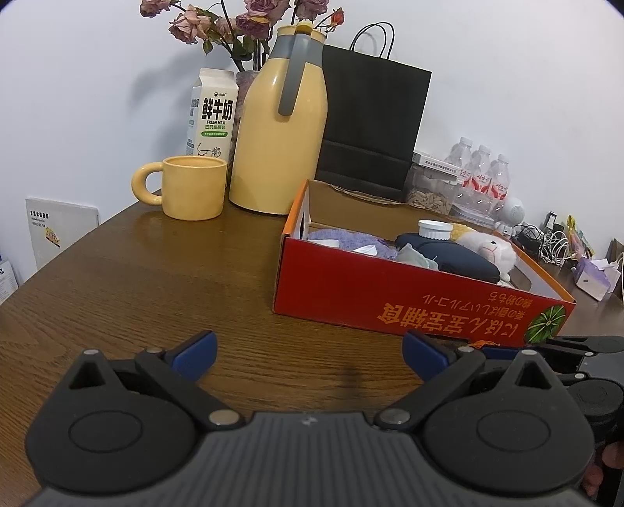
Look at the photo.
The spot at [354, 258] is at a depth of 21 centimetres.
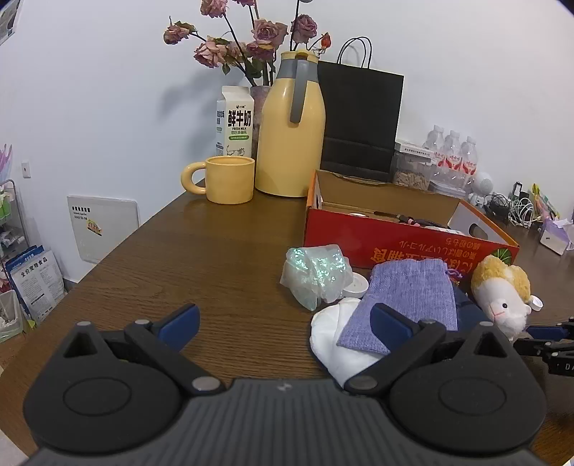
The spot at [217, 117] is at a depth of 59 centimetres.
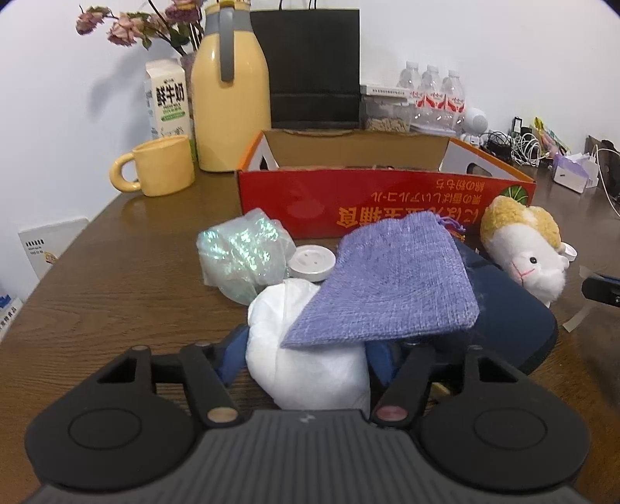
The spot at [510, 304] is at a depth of 13 centimetres.
